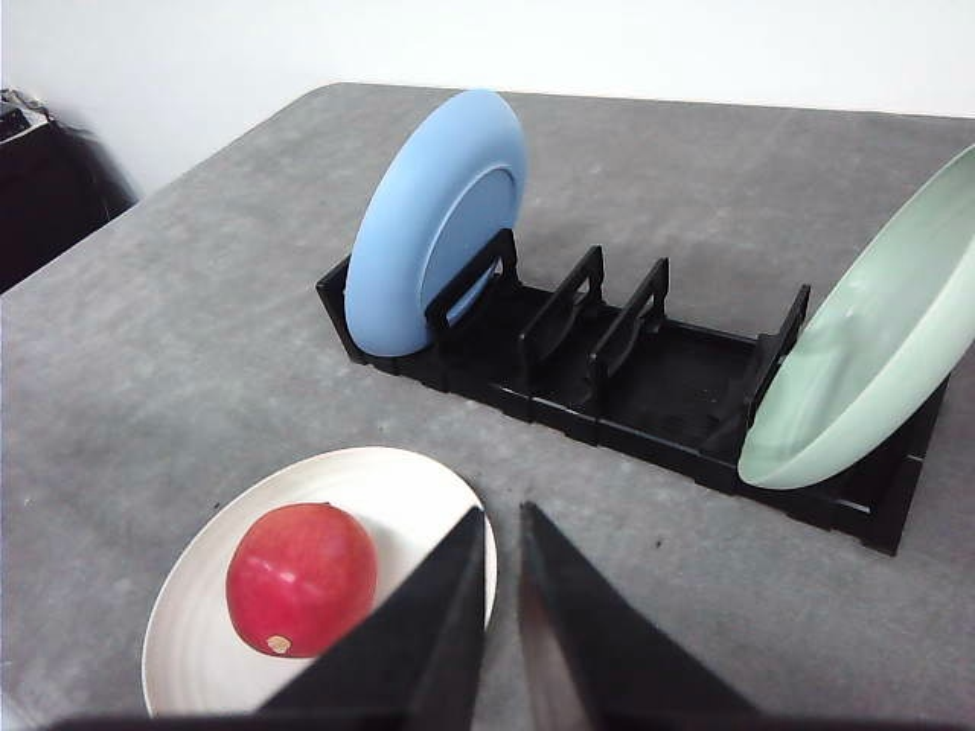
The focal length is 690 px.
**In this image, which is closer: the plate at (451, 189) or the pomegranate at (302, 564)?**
The pomegranate, by the look of it.

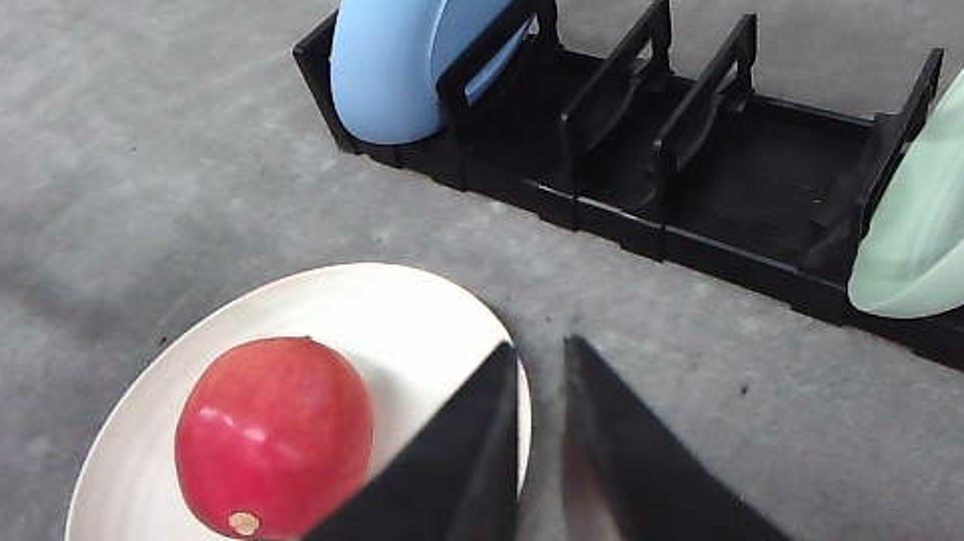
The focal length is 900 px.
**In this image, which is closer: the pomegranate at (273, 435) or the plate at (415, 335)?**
The pomegranate, by the look of it.

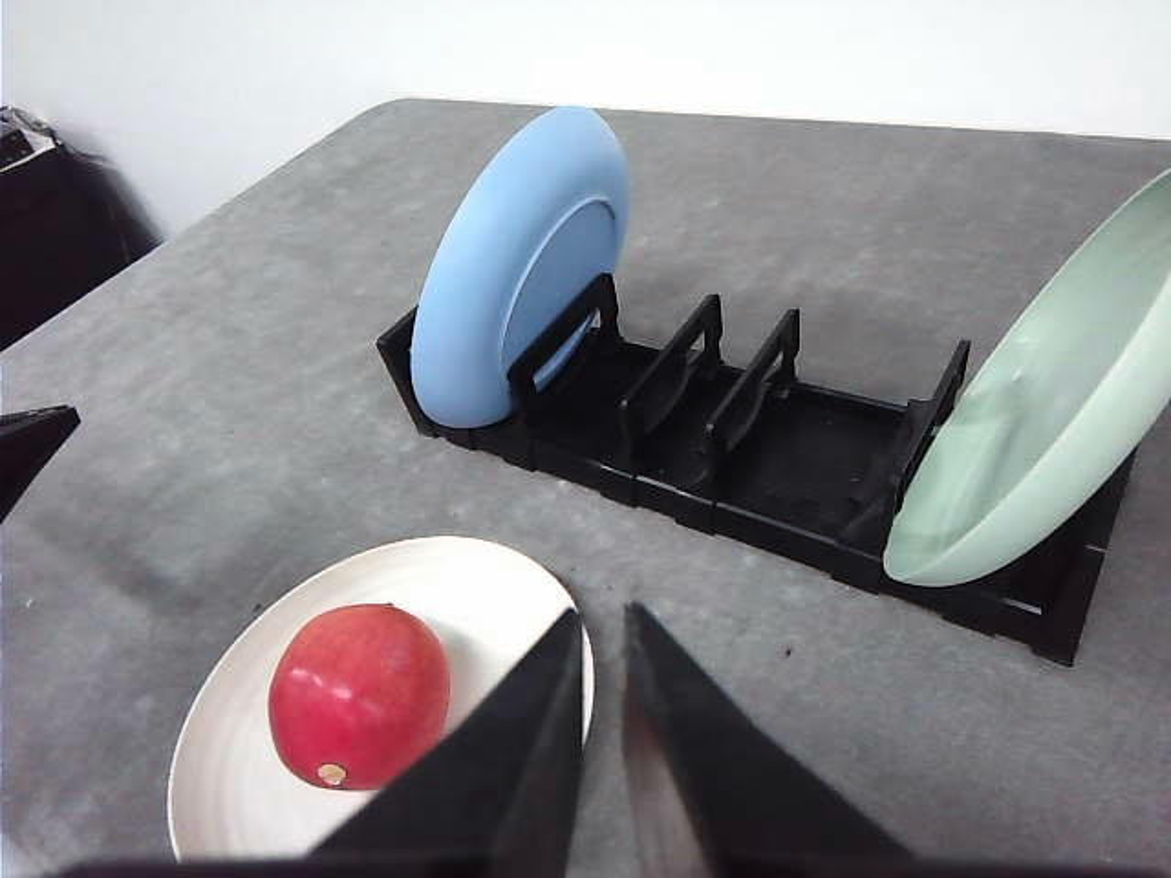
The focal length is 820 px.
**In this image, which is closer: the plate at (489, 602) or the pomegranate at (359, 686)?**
The pomegranate, by the look of it.

